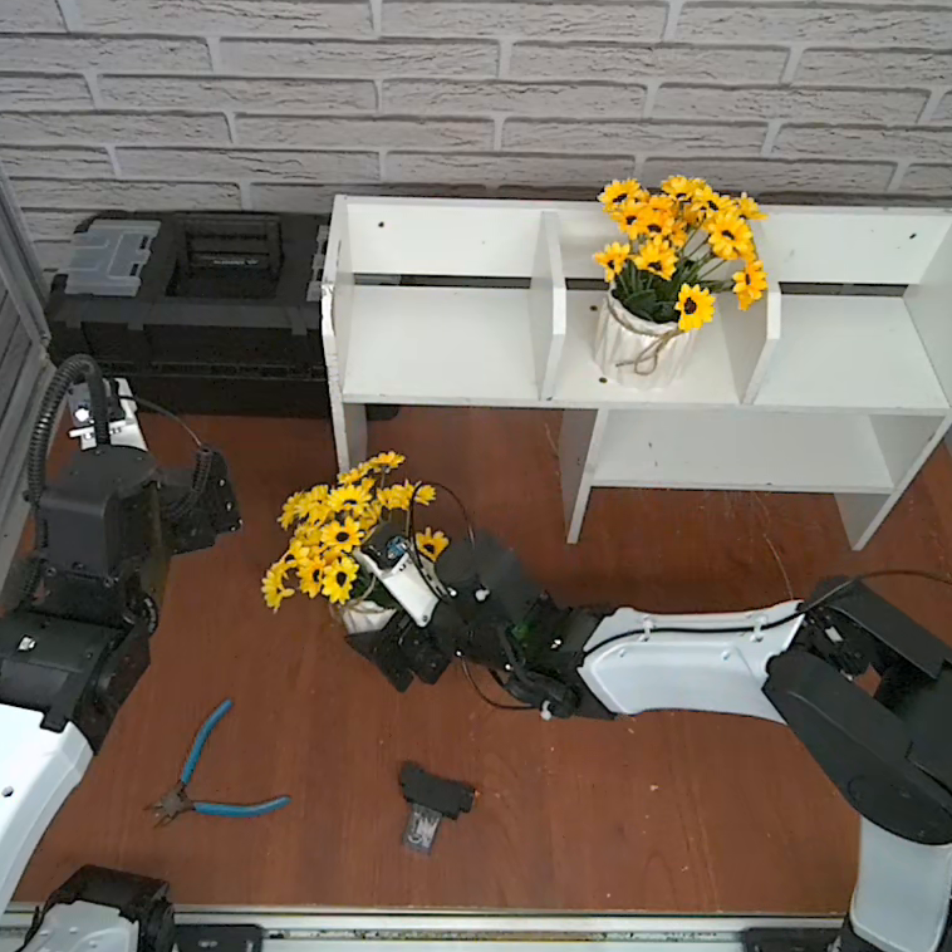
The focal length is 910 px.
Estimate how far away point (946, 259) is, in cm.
86.0
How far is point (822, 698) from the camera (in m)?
0.49
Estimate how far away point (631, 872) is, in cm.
81.9
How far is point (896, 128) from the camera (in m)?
1.05
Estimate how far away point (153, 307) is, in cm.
101.6
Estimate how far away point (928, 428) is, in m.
0.85
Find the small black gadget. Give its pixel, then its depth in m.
(431, 803), 0.835 m
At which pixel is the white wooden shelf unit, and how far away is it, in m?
(868, 325), 0.902 m
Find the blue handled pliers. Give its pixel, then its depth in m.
(180, 804), 0.840 m
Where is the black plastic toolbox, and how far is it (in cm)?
(172, 313), 101.6 cm
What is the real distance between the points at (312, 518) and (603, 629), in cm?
27.5
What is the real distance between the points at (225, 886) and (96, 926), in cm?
19.9
